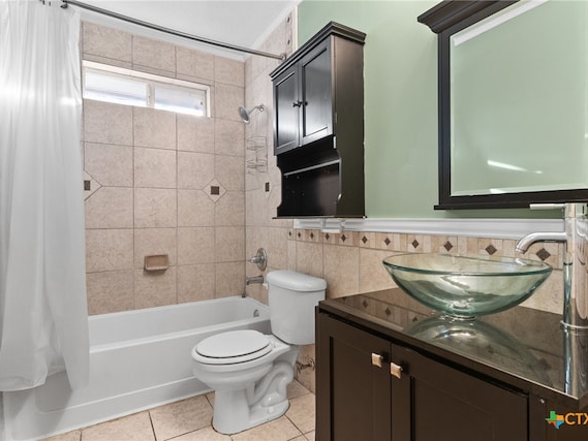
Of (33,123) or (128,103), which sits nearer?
(33,123)

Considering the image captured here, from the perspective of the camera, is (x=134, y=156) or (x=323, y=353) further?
(x=134, y=156)

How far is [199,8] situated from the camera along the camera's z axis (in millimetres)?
2318

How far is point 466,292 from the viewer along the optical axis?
2.66ft

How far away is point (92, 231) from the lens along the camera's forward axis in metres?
2.52

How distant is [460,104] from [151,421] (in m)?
2.18

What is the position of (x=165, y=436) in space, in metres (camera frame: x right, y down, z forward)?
(-0.66, 1.12, 1.76)

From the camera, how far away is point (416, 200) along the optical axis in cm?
136

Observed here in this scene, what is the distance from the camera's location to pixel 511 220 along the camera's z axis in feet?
3.32

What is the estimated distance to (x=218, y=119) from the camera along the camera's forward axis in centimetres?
296

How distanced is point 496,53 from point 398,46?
1.52 feet

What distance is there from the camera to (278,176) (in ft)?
8.08

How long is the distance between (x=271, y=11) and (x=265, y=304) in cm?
216

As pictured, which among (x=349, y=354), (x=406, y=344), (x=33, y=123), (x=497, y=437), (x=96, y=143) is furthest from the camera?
(x=96, y=143)

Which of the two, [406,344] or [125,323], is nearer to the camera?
[406,344]

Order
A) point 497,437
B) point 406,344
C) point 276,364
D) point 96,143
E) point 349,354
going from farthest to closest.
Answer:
point 96,143 > point 276,364 > point 349,354 > point 406,344 > point 497,437

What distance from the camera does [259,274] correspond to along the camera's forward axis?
110 inches

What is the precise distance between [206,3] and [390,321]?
2.35 meters

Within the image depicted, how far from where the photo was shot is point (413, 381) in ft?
2.59

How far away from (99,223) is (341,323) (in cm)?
222

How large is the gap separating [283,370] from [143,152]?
194cm

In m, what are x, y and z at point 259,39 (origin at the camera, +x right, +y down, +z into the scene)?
(-0.27, -1.46, 2.72)

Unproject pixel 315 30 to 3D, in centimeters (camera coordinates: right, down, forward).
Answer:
(13, -115, 202)
